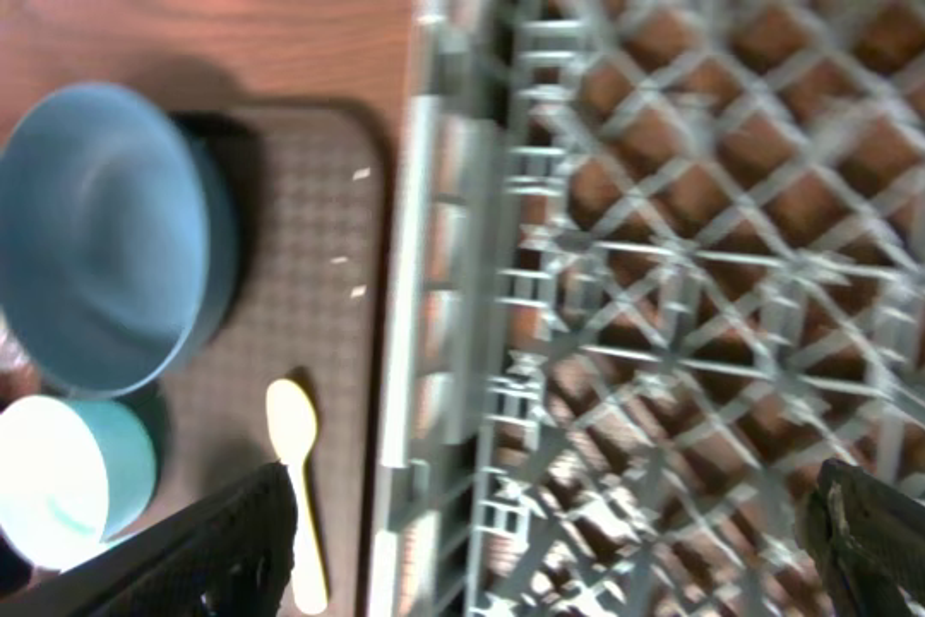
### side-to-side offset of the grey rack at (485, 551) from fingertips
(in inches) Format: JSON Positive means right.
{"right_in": -1.4}

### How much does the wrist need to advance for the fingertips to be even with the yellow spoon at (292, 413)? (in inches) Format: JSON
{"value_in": 9.0}

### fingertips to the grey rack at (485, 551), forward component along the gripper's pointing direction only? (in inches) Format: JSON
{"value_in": 6.7}

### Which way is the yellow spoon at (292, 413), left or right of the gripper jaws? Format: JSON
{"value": "left"}

